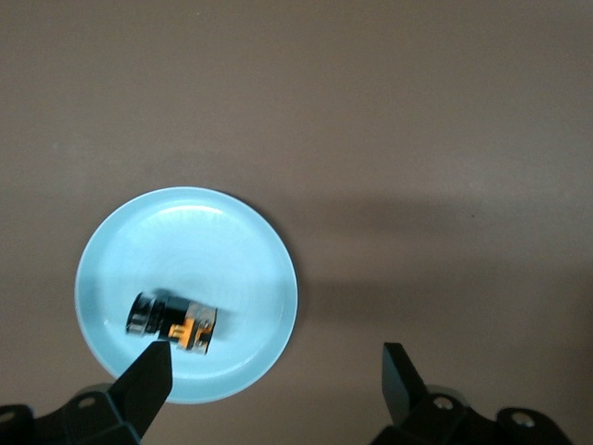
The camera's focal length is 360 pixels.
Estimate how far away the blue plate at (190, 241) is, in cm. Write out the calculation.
True size ≈ 18.6 cm
Edges: (86, 246), (287, 340)
Size in pixels = sqrt((287 - 86)^2 + (340 - 246)^2) = 222 px
Distance from the camera = focal length * true size / size in pixels = 360 * 18.6 / 222 = 30.2 cm
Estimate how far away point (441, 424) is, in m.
0.095
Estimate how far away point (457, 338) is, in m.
0.330
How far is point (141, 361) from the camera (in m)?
0.129
